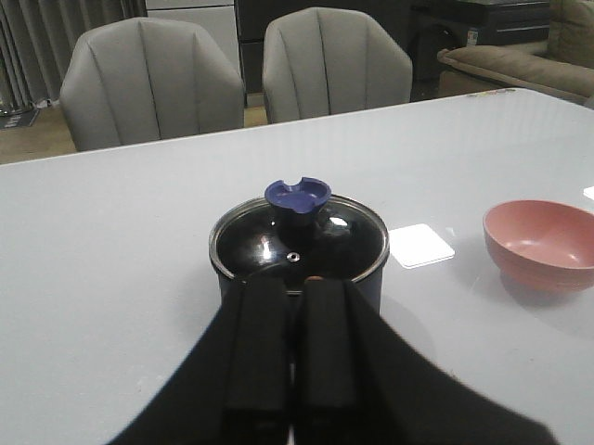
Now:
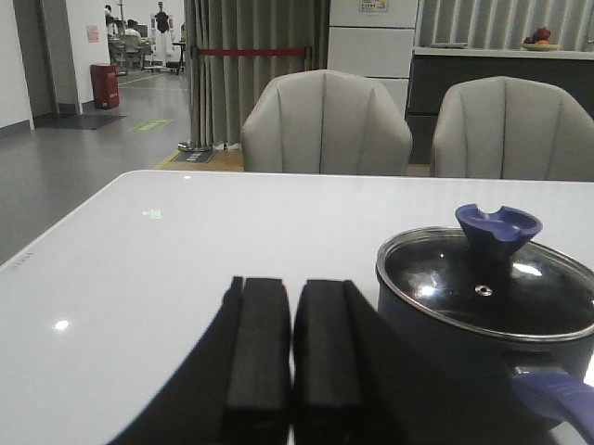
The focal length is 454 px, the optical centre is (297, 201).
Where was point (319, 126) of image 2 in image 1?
[147, 81]
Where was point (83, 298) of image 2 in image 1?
out of view
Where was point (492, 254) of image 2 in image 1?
[298, 223]
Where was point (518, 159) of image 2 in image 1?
[340, 86]
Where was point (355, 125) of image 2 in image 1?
[185, 75]
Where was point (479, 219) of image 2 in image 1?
[284, 193]
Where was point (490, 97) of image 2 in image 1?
[307, 30]
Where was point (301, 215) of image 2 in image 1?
[141, 194]
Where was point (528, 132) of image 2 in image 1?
[344, 59]
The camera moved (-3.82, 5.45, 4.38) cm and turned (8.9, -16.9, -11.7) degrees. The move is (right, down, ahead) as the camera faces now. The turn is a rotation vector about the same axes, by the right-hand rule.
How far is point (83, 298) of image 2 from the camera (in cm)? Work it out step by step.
In image 1: out of view, so can't triangulate
Depth ≈ 47.5 cm
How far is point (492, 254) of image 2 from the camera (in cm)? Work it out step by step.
In image 1: (298, 223)
Lens distortion: small
With the camera's turn undone = (298, 223) rotated by (-8.9, 16.9, 11.7) degrees = (424, 311)
Parallax in x = 424 - 492 = -68 px
Pixels from centre = 424 - 297 = 127 px
Depth = (focal length · move right - pixels from centre · move ahead) / parallax = (454 · (-3.82) - 127 · 4.38) / (-68) = (-1734.28 - 556.26) / (-68) = -2290.54 / (-68) = 33.7 cm
